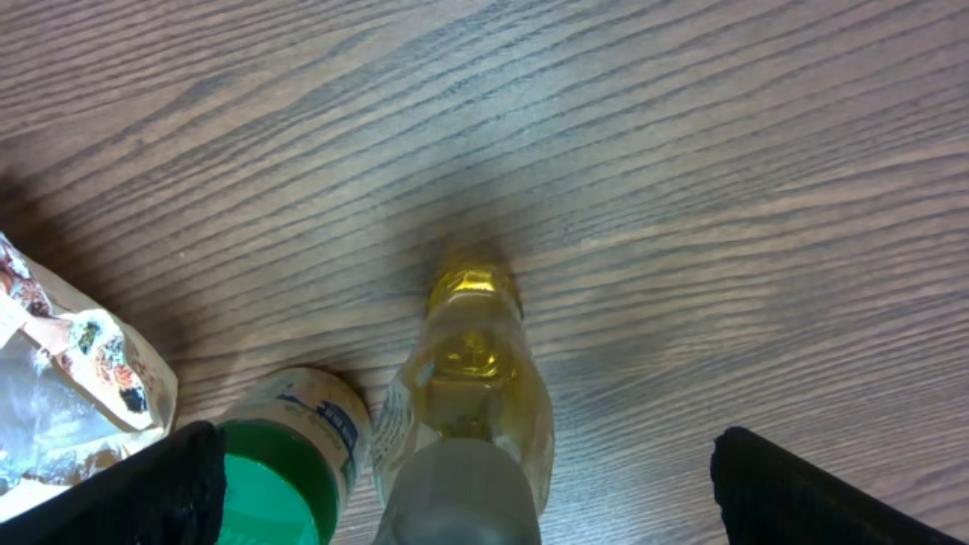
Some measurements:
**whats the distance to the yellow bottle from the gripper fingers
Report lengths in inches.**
0.6 inches from the fingertips.

